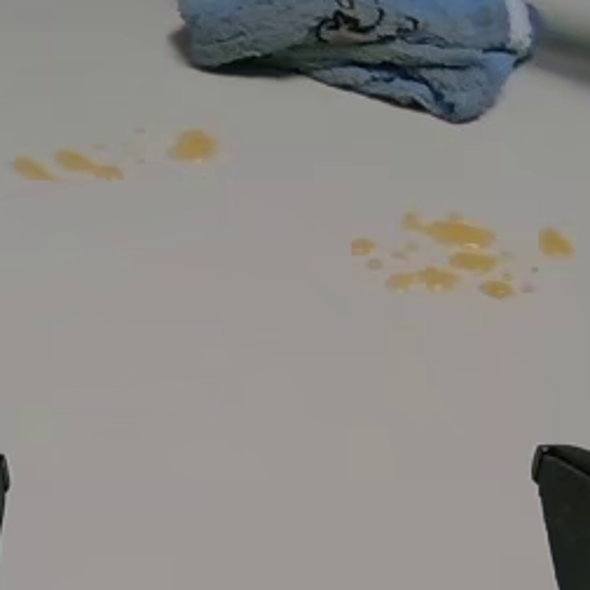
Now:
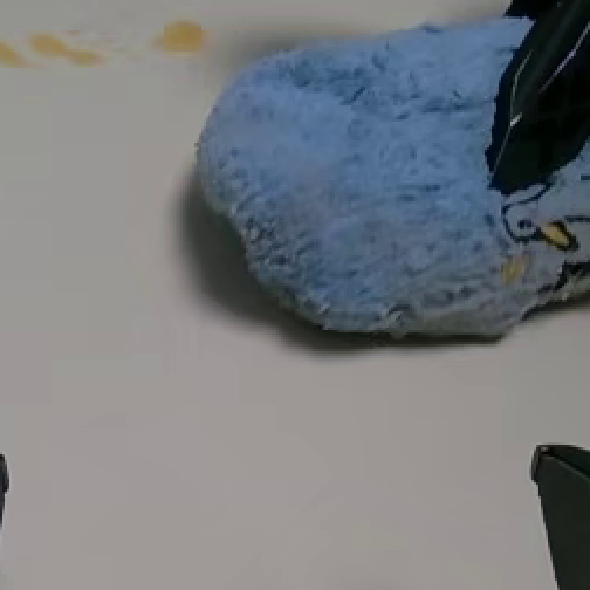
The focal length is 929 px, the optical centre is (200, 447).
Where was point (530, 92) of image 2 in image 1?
moved
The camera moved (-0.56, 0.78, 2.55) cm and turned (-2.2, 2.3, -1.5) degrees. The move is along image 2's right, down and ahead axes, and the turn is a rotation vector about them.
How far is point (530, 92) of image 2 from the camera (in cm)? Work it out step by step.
Same point in image 1: it moved, so can't triangulate
Depth by eye ~ 22.1 cm
